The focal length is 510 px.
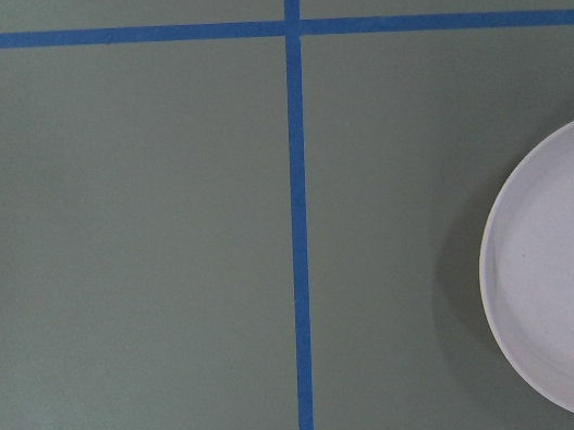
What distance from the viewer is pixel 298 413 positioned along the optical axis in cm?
34.5

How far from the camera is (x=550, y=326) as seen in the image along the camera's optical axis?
341 mm

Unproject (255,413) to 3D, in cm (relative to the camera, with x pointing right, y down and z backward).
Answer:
(-2.2, 13.7, -34.5)

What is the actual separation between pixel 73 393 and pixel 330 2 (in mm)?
318

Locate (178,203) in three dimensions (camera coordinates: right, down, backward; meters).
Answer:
(-0.074, -0.008, -0.340)

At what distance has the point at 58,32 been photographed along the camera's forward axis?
0.336m

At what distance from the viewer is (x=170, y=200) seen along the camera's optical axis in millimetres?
340

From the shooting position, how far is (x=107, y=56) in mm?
337

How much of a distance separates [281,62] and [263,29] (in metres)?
0.025

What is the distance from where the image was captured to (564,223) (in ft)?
1.112

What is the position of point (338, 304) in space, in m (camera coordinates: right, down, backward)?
(0.035, 0.061, -0.344)

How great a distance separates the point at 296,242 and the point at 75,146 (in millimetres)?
163

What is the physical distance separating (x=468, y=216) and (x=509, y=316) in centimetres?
7.1

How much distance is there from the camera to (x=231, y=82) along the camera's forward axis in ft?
1.111

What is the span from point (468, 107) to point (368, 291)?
13.9 centimetres

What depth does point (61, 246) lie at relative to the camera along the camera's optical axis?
0.339m

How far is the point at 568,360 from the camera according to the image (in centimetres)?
34.0

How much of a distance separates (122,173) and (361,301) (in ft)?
0.601
